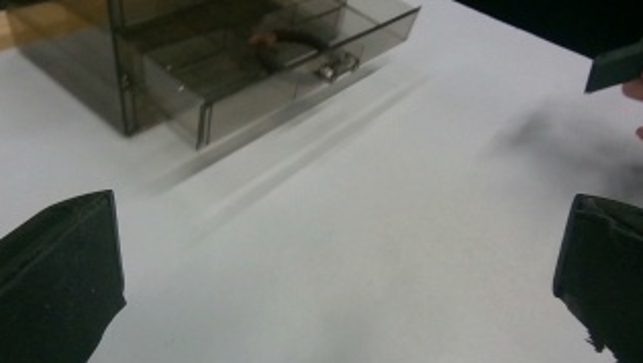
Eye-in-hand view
The spot at pixel column 352, row 74 is how far from the camera?
A. 81.4 centimeters
B. 39.0 centimeters
B
Please tell me the depth of the spot at pixel column 199, row 296 as seen from the camera.
A. 21.2 centimeters
B. 46.0 centimeters
A
If I'm looking through this camera, how far away is the spot at pixel column 107, row 219?
A. 8.0 centimeters
B. 4.8 centimeters
A
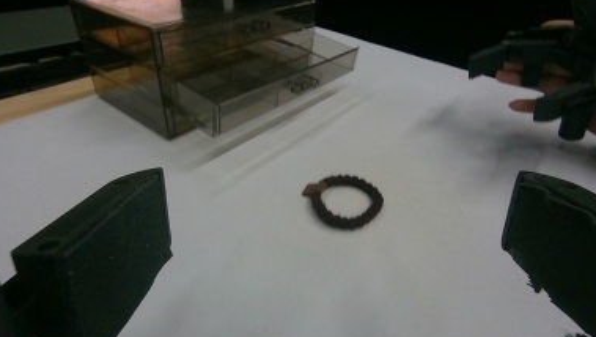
The spot at pixel column 590, row 76 is how far from the camera?
A. 6.3 centimeters
B. 27.9 centimeters
C. 3.0 centimeters
D. 13.2 centimeters
B
Please tell me the depth of the spot at pixel column 172, row 95 as seen from the camera.
A. 30.7 centimeters
B. 16.1 centimeters
A
If I'm looking through this camera, how far away is the spot at pixel column 302, row 84?
A. 73.8 centimeters
B. 35.0 centimeters
B
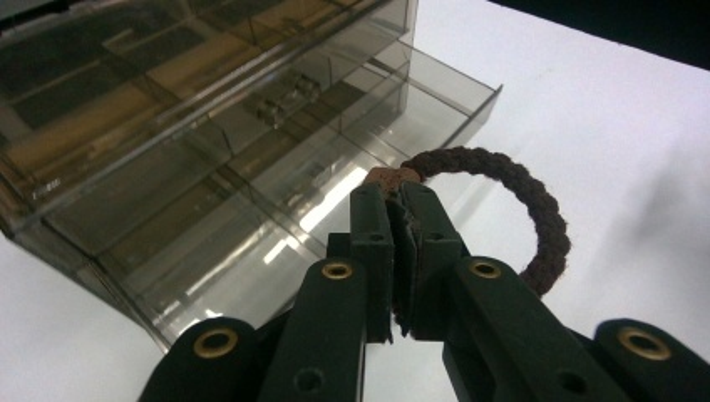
The spot at pixel column 407, row 176 is how far from the camera?
A. 16.7 centimeters
B. 10.1 centimeters
C. 6.0 centimeters
B
Please tell me the depth of the spot at pixel column 471, row 25 as seen from the camera.
A. 61.6 centimeters
B. 38.1 centimeters
C. 23.5 centimeters
B
If I'm looking through this camera, how far away is the spot at pixel column 561, row 141?
A. 28.2 centimeters
B. 13.4 centimeters
A
